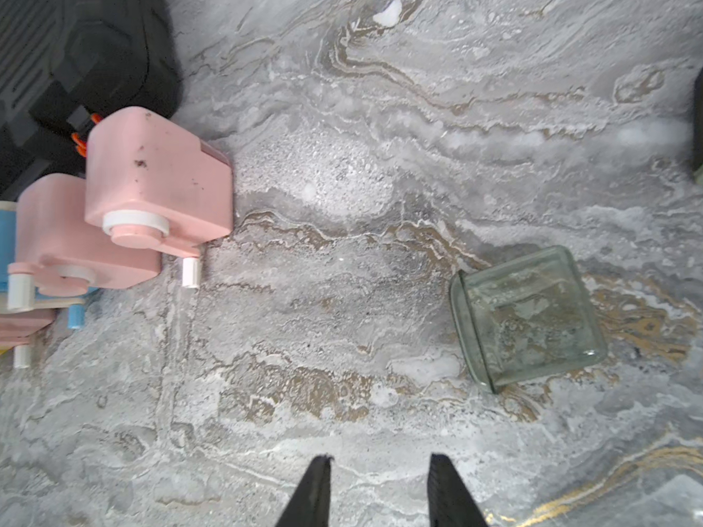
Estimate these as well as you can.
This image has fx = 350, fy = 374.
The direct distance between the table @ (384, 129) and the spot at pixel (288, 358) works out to 15.4 cm.
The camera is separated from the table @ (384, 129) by 23.2 cm.
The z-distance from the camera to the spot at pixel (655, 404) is 13.8 cm.
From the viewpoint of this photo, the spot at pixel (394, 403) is 19.5 cm away.
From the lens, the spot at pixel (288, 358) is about 23.7 cm away.
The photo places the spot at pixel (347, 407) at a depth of 20.9 cm.
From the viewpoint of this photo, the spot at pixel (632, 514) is 13.5 cm away.
